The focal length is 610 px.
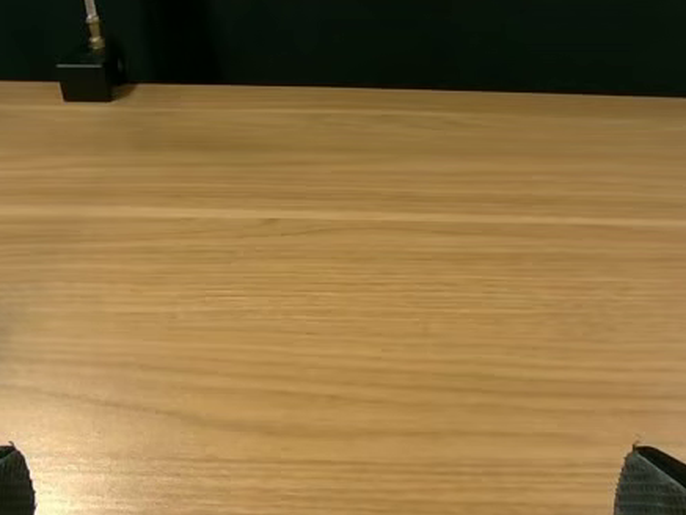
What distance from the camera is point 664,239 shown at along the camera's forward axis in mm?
411

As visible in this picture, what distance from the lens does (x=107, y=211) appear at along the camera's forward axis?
1.349 feet

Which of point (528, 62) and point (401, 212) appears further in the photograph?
point (528, 62)

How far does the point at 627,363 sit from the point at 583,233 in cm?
11.9

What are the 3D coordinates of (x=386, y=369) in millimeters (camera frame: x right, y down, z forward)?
(22, 56, 306)

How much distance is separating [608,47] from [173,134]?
49.6 cm

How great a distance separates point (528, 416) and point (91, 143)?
395 mm

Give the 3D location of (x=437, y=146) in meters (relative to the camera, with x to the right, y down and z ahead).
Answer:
(0.078, -0.092, 0.509)

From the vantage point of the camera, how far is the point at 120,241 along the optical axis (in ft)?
1.260

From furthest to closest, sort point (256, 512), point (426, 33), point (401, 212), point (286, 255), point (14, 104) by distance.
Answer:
1. point (426, 33)
2. point (14, 104)
3. point (401, 212)
4. point (286, 255)
5. point (256, 512)

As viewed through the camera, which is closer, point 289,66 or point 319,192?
point 319,192

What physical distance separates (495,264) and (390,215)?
0.266 feet

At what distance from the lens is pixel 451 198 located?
17.42 inches

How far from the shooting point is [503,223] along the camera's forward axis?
419 millimetres

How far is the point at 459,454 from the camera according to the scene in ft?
0.876

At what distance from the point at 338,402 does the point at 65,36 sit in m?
0.630

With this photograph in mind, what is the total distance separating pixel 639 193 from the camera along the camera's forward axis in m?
0.459

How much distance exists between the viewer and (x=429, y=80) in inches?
28.49

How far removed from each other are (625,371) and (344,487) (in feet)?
0.523

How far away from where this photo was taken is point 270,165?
18.59 inches

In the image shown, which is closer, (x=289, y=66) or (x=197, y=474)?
(x=197, y=474)

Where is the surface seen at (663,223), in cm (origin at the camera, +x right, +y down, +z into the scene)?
(22.2, -2.3, 42.8)

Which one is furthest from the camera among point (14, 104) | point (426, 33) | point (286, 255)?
point (426, 33)
